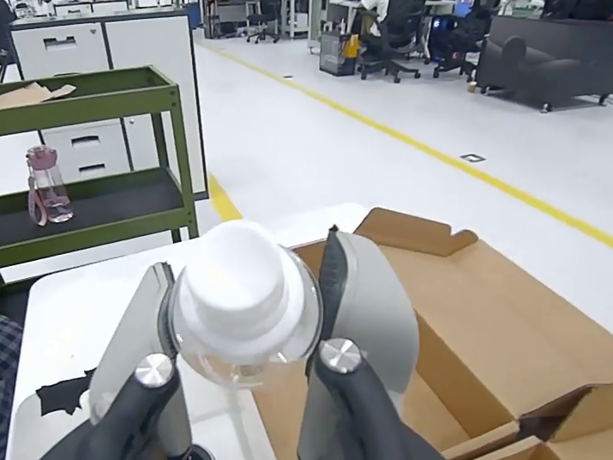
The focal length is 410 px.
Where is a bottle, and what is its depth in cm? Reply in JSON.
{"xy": [49, 205], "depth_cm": 117.3}
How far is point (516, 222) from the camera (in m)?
1.828
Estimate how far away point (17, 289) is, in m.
1.386
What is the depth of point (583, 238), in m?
1.709
